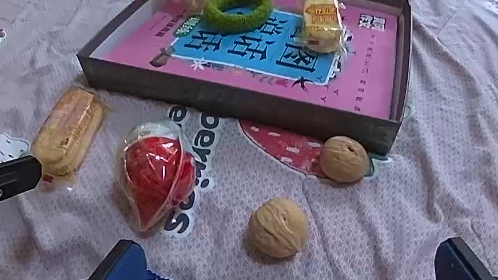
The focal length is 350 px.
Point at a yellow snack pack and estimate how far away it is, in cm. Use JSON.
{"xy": [322, 22], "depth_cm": 33.7}
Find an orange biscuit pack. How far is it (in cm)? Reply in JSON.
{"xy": [67, 132], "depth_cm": 22.4}
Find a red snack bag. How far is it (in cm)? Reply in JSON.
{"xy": [156, 178], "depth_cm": 18.7}
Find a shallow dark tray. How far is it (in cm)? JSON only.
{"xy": [239, 101], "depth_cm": 27.1}
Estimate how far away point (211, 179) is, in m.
0.237
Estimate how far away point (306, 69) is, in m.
0.326
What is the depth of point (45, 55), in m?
0.324
